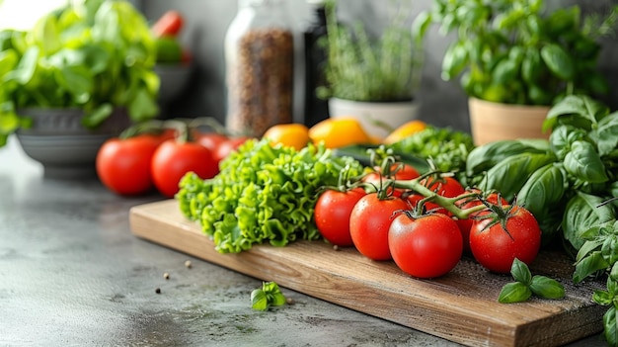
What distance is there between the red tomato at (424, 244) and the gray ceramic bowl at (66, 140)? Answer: 0.70 m
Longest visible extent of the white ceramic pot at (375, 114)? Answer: 0.11 m
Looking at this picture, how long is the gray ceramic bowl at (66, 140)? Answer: 0.14 m
